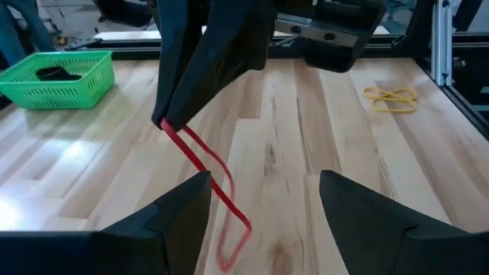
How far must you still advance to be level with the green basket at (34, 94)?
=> 287 mm
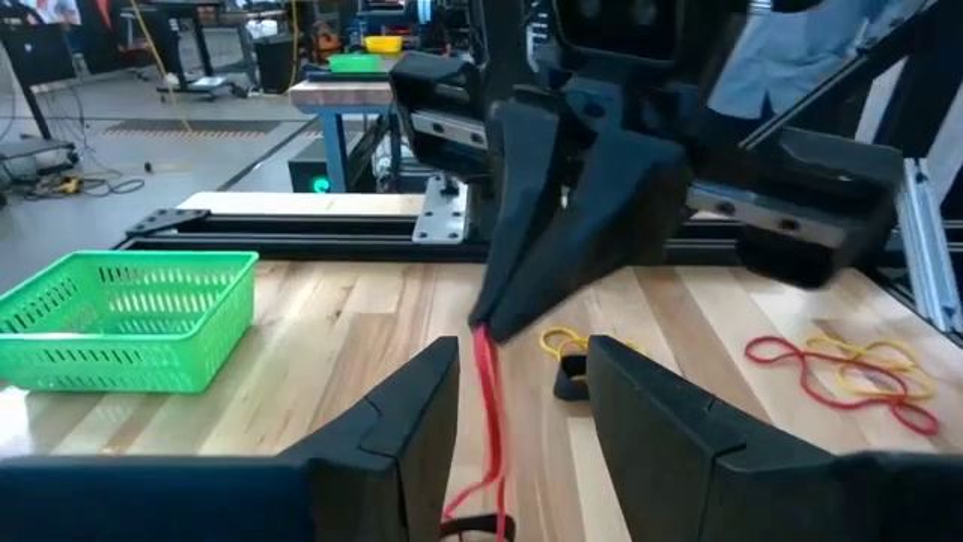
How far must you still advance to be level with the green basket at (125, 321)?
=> 264 mm
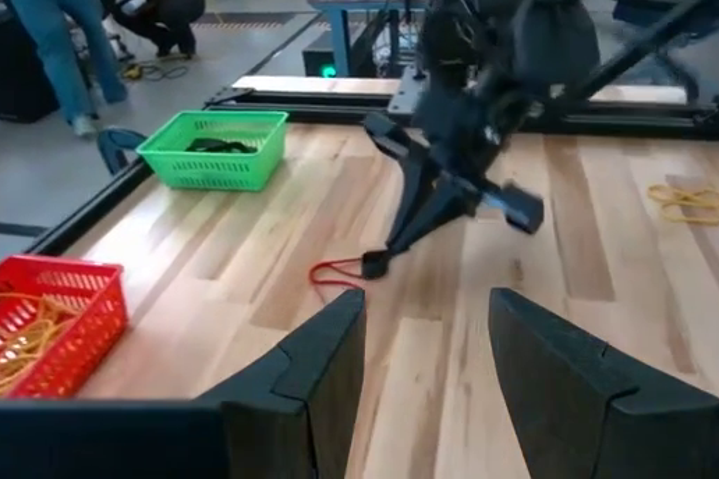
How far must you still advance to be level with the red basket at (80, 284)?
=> 238 mm
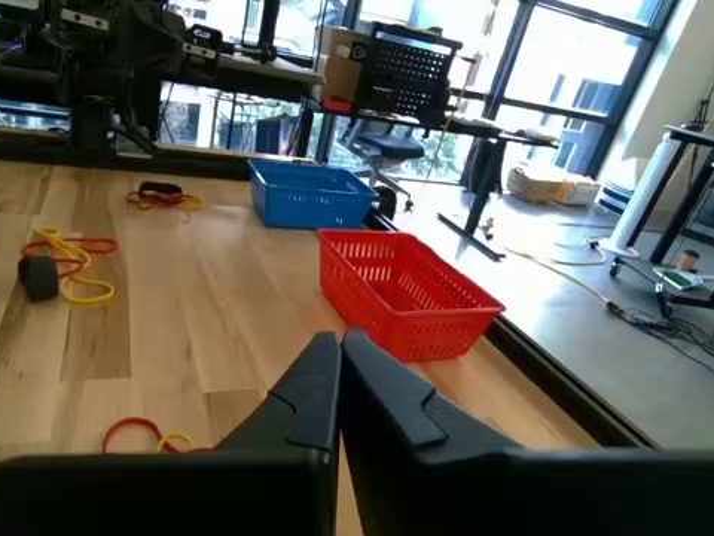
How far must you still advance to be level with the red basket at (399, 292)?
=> 365 mm
